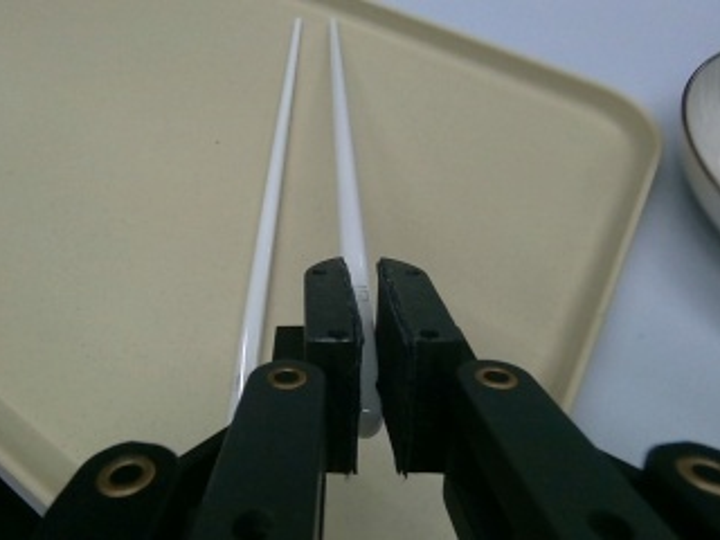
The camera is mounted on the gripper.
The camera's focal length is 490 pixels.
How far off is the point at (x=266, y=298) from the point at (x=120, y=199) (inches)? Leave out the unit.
3.1
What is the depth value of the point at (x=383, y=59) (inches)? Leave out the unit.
10.1
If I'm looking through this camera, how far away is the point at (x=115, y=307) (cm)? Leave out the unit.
16.4
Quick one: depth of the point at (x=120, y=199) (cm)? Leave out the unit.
19.0
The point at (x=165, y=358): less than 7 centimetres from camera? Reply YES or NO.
NO
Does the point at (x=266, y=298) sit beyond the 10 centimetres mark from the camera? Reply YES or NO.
YES
